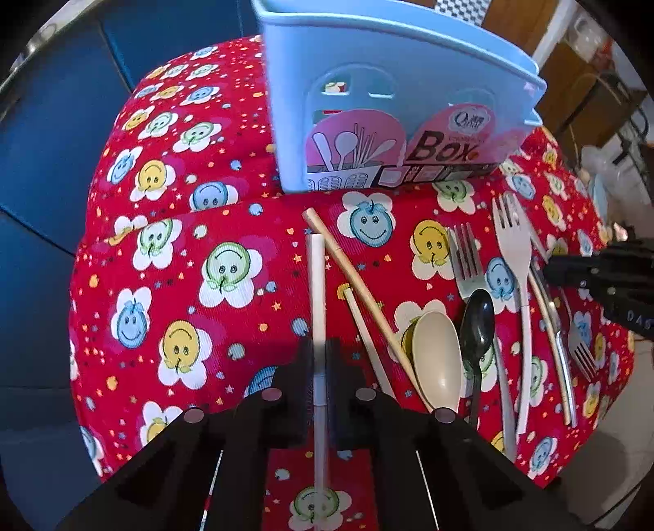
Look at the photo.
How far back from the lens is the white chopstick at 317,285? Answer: approx. 122 mm
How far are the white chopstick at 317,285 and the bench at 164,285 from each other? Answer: approx. 92 mm
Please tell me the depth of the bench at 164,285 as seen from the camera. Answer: approx. 130 mm
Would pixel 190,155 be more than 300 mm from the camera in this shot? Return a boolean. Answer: false
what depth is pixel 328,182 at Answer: approx. 144 mm
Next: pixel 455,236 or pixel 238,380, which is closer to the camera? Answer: pixel 238,380
